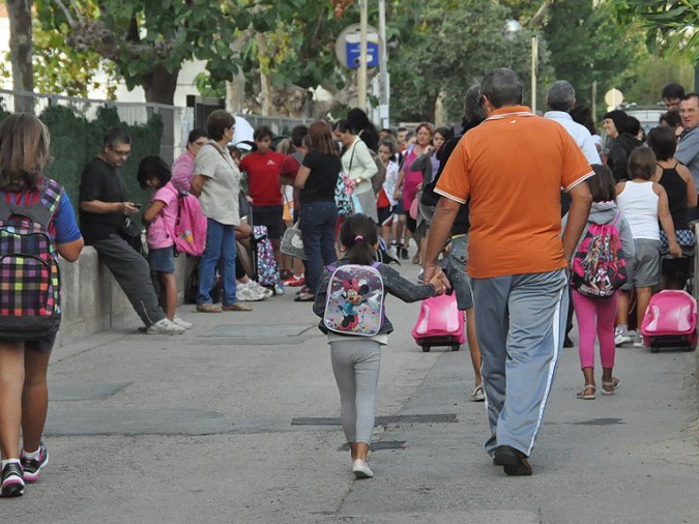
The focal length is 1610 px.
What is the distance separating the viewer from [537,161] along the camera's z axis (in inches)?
294

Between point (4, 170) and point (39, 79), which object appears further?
point (39, 79)

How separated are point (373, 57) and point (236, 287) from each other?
51.2 feet

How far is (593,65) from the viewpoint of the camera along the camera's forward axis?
249 feet

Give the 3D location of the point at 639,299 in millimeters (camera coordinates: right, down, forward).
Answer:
(2310, 301, 12888)

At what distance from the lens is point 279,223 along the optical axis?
18.5 meters

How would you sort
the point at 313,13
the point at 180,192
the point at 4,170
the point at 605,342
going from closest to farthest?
the point at 4,170 → the point at 605,342 → the point at 180,192 → the point at 313,13

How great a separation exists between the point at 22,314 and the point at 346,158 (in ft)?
32.8

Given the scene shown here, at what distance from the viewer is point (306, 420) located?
9.30m

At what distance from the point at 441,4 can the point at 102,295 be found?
48031mm

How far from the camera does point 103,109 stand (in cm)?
1607

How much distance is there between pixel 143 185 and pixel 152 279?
2.95 ft

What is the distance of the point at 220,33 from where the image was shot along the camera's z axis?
20.3 m

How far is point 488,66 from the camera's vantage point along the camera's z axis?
211 ft

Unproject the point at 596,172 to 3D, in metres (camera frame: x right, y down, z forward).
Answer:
(1.55, -0.56, 10.10)

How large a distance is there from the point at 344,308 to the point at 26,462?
168cm

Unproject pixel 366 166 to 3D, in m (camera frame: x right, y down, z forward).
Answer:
(0.18, -1.01, 17.10)

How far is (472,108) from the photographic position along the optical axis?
30.2 ft

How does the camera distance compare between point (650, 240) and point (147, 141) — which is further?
point (147, 141)

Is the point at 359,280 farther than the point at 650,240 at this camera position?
No

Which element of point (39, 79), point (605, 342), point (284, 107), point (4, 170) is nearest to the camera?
point (4, 170)

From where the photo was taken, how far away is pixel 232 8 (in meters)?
21.2

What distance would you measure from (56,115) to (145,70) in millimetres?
8381
